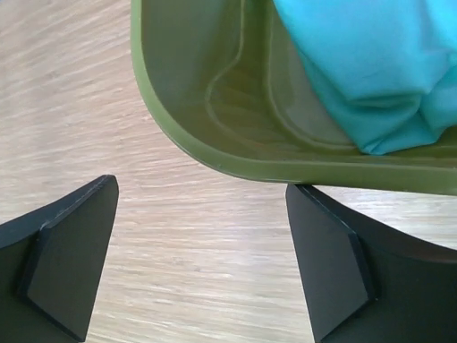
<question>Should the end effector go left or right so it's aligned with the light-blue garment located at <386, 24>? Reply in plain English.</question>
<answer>Right, that's it.</answer>
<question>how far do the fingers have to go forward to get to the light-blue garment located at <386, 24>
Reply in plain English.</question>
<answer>That'd be 140 mm.</answer>
